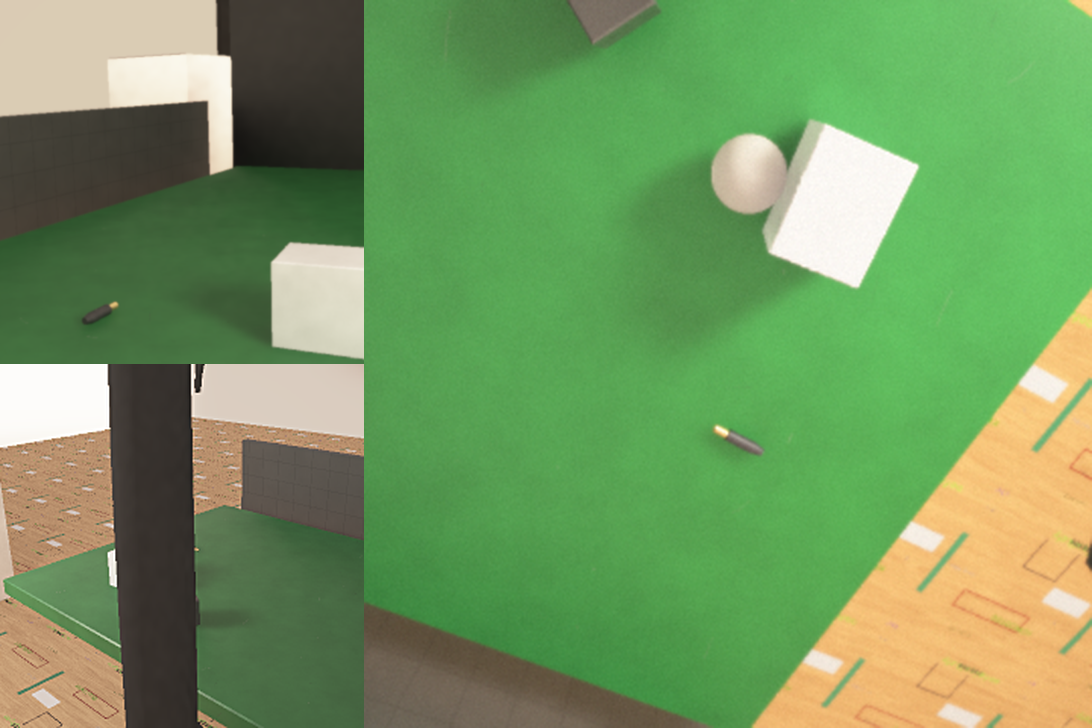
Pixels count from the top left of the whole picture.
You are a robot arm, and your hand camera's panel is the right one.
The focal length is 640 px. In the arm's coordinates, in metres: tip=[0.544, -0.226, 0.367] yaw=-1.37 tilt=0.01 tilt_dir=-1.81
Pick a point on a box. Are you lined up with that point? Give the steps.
Box: pixel (836, 203)
Where the gripper would land: (722, 197)
Gap right in the picture ≈ 0.059 m
Gap up in the picture ≈ 0.002 m
Picture right, in the arm's axes = (cos(yaw), sin(yaw)) = (cos(-1.37), sin(-1.37)) = (0.199, -0.980)
Picture up, in the arm's axes = (-sin(yaw), cos(yaw)) = (0.980, 0.199)
Move = gap right · picture right + gap up · picture up = 0.059 · (0.199, -0.980) + 0.002 · (0.980, 0.199) = (0.014, -0.057) m
Goal = tip + move = (0.544, -0.226) + (0.014, -0.057) = (0.558, -0.283) m
Length of the move = √(0.014² + (-0.057)²) = 0.059 m
Lined up (within 0.02 m)? 0.059 ≥ 0.02, so no
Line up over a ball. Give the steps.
Ball: pixel (748, 173)
Where the gripper would land: (722, 197)
Gap right in the picture ≈ 0.013 m
Gap up in the picture ≈ 0.015 m
Picture right, in the arm's axes = (cos(yaw), sin(yaw)) = (cos(-1.37), sin(-1.37)) = (0.199, -0.980)
Picture up, in the arm's axes = (-sin(yaw), cos(yaw)) = (0.980, 0.199)
Move = gap right · picture right + gap up · picture up = 0.013 · (0.199, -0.980) + 0.015 · (0.980, 0.199) = (0.017, -0.010) m
Goal = tip + move = (0.544, -0.226) + (0.017, -0.010) = (0.561, -0.236) m
Length of the move = √(0.017² + (-0.010)²) = 0.01972 m
Lined up before the move (within 0.02 m)? 0.01972 < 0.02, so yes
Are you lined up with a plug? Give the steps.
Plug: pixel (739, 440)
Where the gripper would land: (722, 197)
Gap right in the picture ≈ 0.015 m
Gap up in the picture ≈ -0.168 m
Picture right, in the arm's axes = (cos(yaw), sin(yaw)) = (cos(-1.37), sin(-1.37)) = (0.199, -0.980)
Picture up, in the arm's axes = (-sin(yaw), cos(yaw)) = (0.980, 0.199)
Move = gap right · picture right + gap up · picture up = 0.015 · (0.199, -0.980) + (-0.168) · (0.980, 0.199) = (-0.162, -0.048) m
Goal = tip + move = (0.544, -0.226) + (-0.162, -0.048) = (0.382, -0.274) m
Length of the move = √((-0.162)² + (-0.048)²) = 0.169 m
Lined up (within 0.02 m)? 0.169 ≥ 0.02, so no
